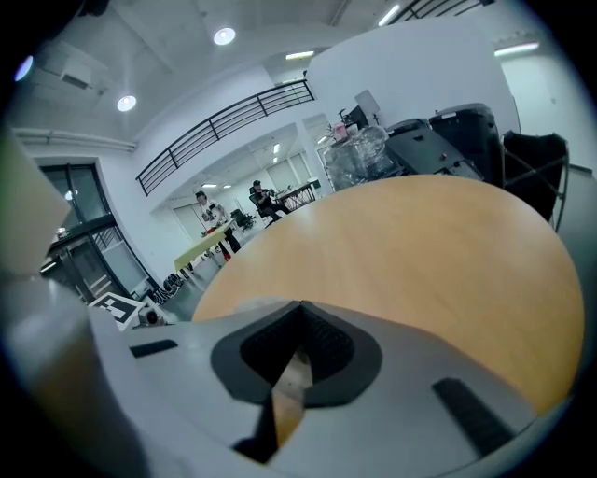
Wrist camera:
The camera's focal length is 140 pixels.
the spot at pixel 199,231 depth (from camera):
564.5 centimeters
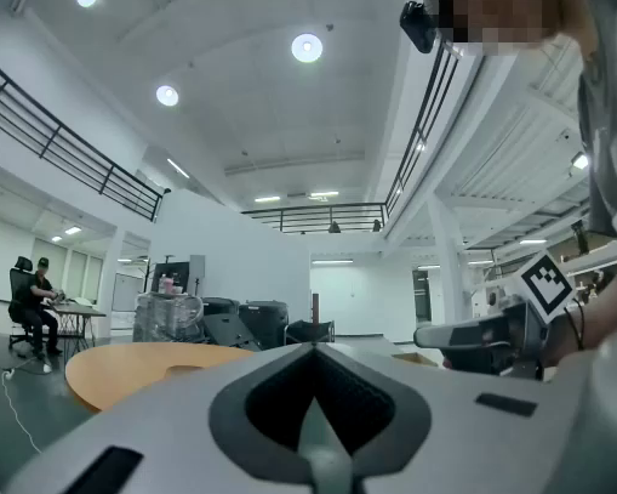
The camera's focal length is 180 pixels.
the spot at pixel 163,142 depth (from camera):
377.1 centimeters
